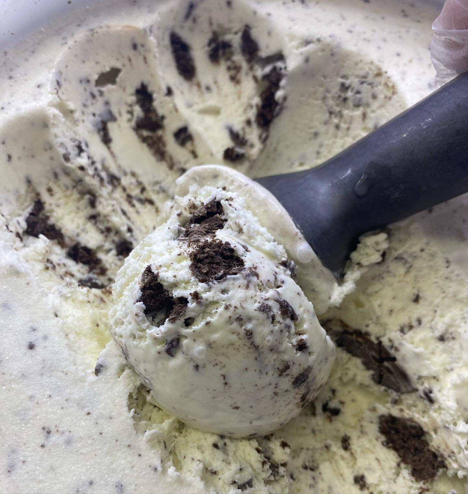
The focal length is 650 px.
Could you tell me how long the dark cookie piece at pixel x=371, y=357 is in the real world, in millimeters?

33 mm

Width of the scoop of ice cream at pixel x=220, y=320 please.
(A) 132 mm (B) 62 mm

B

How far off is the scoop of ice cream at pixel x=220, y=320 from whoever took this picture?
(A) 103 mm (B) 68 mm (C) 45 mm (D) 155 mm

D

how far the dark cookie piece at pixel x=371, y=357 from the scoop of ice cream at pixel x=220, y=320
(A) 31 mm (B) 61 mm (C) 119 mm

B

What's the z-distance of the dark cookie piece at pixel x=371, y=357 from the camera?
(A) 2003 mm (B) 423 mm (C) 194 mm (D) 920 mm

C

